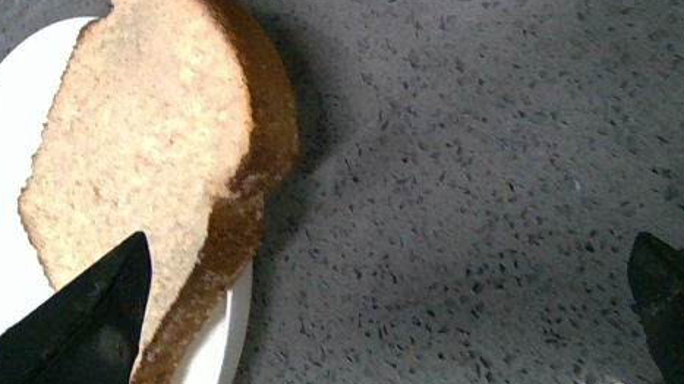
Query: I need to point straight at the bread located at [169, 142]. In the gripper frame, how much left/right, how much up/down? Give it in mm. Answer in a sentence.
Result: It's 55 millimeters left and 21 millimeters down in the gripper's frame.
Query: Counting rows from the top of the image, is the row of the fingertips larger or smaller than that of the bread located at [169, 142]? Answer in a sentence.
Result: The row number is larger for the fingertips.
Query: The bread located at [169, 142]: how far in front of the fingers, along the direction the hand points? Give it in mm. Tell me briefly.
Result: Around 66 millimeters forward.
